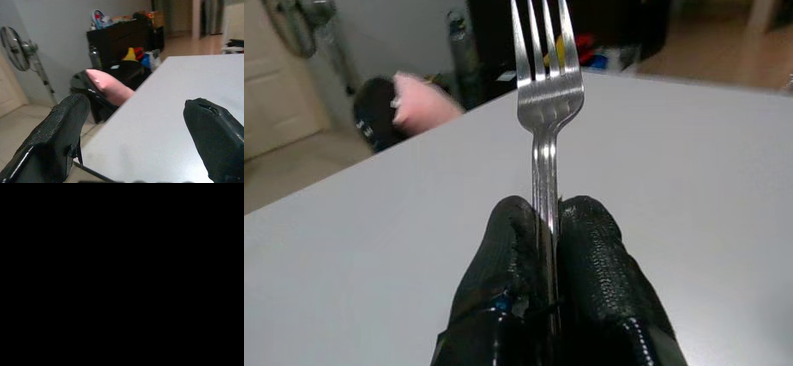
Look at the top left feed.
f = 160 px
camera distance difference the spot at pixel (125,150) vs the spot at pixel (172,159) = 44 mm
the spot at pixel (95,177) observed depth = 299 mm
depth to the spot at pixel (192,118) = 91 mm
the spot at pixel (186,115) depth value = 98 mm
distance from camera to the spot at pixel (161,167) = 281 mm
